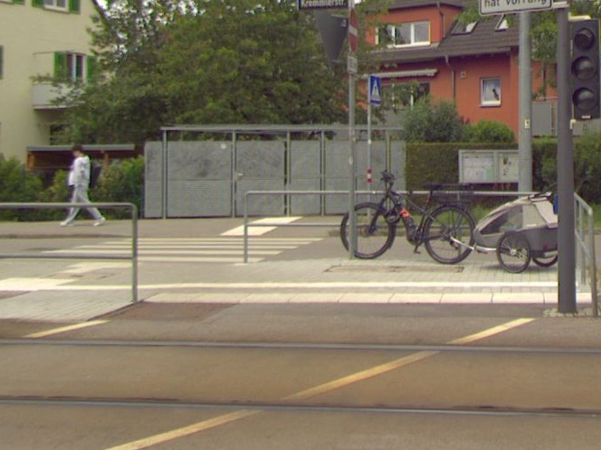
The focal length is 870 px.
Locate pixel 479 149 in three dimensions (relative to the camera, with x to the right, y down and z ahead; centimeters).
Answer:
(460, -184, 2208)

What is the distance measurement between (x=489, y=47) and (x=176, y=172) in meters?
17.3

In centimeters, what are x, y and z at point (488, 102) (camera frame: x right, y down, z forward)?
(780, -486, 3533)

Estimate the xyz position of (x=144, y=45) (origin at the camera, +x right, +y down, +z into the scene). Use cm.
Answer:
(-495, -560, 2872)

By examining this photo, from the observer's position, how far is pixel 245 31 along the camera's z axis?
25.8 meters

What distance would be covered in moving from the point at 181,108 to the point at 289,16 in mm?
4213

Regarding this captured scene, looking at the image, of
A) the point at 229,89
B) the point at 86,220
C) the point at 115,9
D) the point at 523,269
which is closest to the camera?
the point at 523,269

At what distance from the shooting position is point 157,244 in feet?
51.8

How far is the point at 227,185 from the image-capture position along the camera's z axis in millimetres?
22074

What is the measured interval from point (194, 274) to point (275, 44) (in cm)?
1822

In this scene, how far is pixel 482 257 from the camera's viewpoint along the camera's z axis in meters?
11.2

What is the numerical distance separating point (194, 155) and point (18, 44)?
1707cm

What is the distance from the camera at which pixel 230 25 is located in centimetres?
2489

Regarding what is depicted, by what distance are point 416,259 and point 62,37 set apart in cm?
2965

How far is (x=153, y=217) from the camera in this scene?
71.0ft

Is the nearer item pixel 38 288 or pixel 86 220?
pixel 38 288

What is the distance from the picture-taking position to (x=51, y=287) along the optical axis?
33.2 feet

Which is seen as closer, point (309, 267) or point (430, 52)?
point (309, 267)

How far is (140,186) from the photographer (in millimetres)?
22361

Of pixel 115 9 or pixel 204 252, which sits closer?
pixel 204 252

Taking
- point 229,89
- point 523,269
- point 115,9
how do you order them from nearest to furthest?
point 523,269 < point 229,89 < point 115,9

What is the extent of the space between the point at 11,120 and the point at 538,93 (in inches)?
808

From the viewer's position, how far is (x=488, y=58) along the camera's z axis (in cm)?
3514
